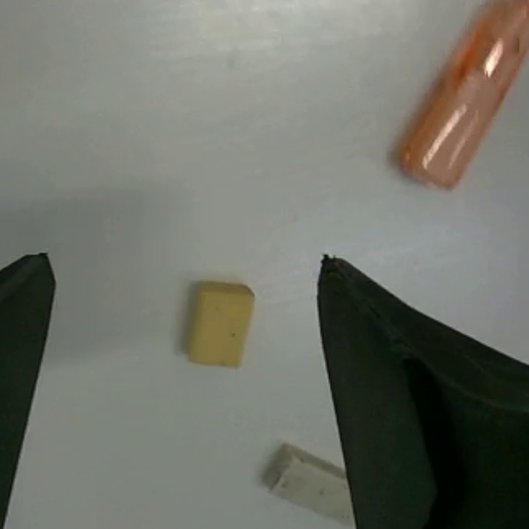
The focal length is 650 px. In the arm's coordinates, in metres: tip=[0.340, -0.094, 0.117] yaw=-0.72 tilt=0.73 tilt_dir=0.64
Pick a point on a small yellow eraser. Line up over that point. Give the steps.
Small yellow eraser: pixel (222, 316)
Spot straight below the gripper: (139, 193)
Offset right in the picture ≈ 0.031 m
Offset up in the picture ≈ -0.051 m
Picture right, in the arm's axes = (cos(yaw), sin(yaw)) = (cos(-0.72), sin(-0.72)) = (0.752, -0.659)
Picture up, in the arm's axes = (-sin(yaw), cos(yaw)) = (0.659, 0.752)
Move = offset right × picture right + offset up × picture up = 0.031 × (0.752, -0.659) + (-0.051) × (0.659, 0.752) = (-0.010, -0.059) m
New position = tip + move = (0.340, -0.094) + (-0.010, -0.059) = (0.330, -0.153) m
Distance to move = √((-0.010)² + (-0.059)²) = 0.060 m
Lined up already (within 0.02 m)? 0.060 ≥ 0.02, so no
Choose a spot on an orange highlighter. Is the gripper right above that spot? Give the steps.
Orange highlighter: pixel (437, 148)
Spot straight below the gripper: (139, 193)
Offset right in the picture ≈ 0.120 m
Offset up in the picture ≈ 0.015 m
Picture right, in the arm's axes = (cos(yaw), sin(yaw)) = (cos(-0.72), sin(-0.72)) = (0.752, -0.659)
Picture up, in the arm's axes = (-sin(yaw), cos(yaw)) = (0.659, 0.752)
Move = offset right × picture right + offset up × picture up = 0.120 × (0.752, -0.659) + 0.015 × (0.659, 0.752) = (0.100, -0.068) m
New position = tip + move = (0.340, -0.094) + (0.100, -0.068) = (0.440, -0.162) m
Distance to move = √(0.100² + (-0.068)²) = 0.121 m
Lined up (within 0.02 m)? 0.121 ≥ 0.02, so no
